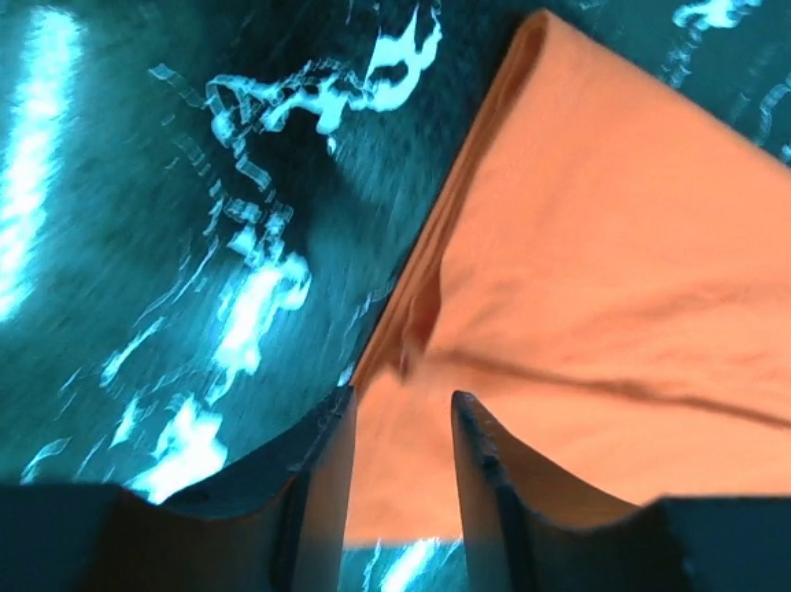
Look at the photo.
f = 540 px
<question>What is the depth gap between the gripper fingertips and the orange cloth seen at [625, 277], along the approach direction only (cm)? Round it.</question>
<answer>about 7 cm</answer>
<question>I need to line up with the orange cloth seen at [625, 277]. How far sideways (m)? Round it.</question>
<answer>right 0.09 m</answer>
